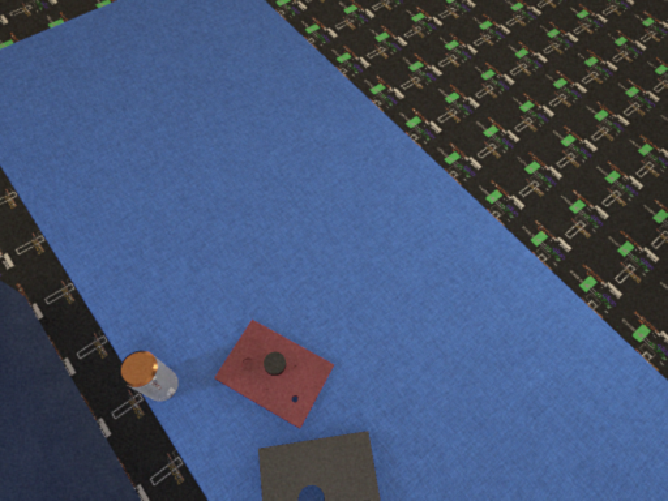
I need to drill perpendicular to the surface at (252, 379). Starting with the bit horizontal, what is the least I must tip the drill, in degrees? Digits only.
90
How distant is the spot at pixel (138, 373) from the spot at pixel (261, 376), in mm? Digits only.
204
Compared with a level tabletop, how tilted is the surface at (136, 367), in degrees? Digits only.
0
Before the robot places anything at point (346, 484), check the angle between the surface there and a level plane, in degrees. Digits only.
0
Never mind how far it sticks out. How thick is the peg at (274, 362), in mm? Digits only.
37
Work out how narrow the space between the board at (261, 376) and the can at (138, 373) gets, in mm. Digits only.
60
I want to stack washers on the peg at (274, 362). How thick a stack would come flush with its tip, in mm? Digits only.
17
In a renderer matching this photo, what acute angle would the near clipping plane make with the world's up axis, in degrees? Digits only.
64
